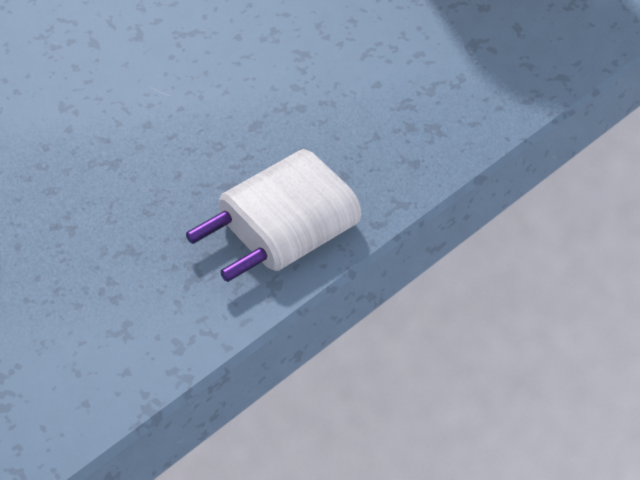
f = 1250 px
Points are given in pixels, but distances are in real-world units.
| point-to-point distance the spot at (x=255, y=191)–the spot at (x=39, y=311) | 7.6 cm. |
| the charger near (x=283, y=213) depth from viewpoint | 38.5 cm. |
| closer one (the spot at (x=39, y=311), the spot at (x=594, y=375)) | The spot at (x=39, y=311). |
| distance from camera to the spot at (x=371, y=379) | 117.2 cm. |
